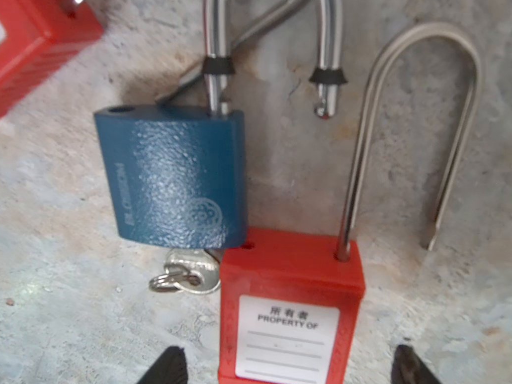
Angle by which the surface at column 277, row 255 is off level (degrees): 88°
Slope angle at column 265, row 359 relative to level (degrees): 2°
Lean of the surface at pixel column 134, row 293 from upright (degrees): 90°
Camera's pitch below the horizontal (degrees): 61°
